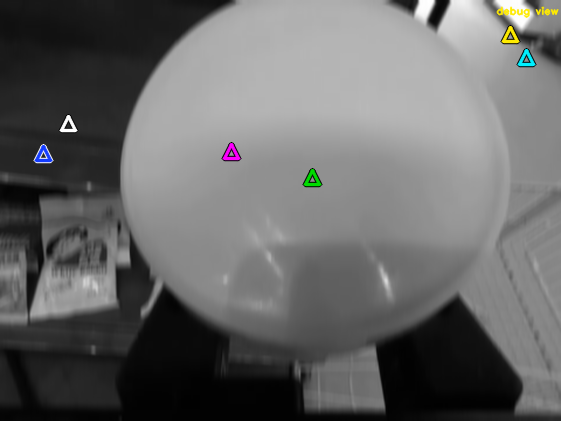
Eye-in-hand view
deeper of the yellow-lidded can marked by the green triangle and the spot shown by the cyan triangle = spot shown by the cyan triangle
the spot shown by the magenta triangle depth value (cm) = 7.5
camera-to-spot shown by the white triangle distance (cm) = 31.7
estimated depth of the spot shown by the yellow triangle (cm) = 305.3
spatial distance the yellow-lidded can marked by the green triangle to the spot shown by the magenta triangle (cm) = 1.7
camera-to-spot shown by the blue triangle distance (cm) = 30.5
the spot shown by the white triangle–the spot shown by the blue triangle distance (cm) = 3.3
